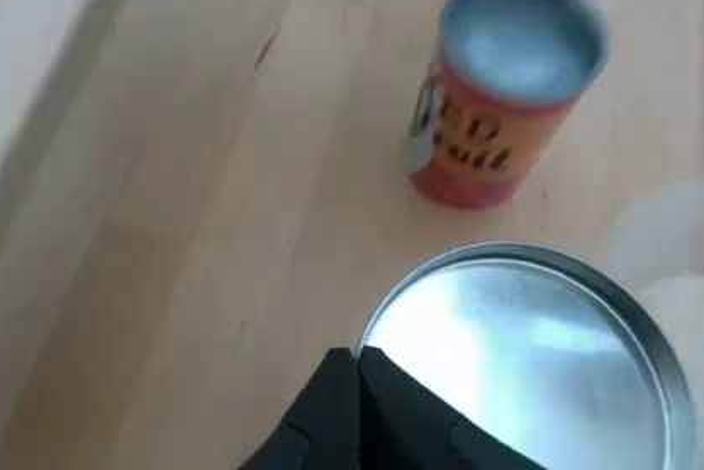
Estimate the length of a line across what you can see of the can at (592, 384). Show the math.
Physical size ≈ 7.2 cm
Edge pixels: (418, 268), (696, 454)
Size in the image = √((696 − 418)² + (454 − 268)²) = 334 px
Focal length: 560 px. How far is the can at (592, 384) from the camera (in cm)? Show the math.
Depth = focal length × physical size ÷ size in the image = 560 × 7.2 ÷ 334 = 12.1 cm
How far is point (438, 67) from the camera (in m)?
0.221
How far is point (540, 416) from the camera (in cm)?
12.3
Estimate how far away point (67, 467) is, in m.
0.232
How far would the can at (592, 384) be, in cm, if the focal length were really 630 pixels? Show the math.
Depth = focal length × physical size ÷ size in the image = 630 × 7.2 ÷ 334 = 13.6 cm
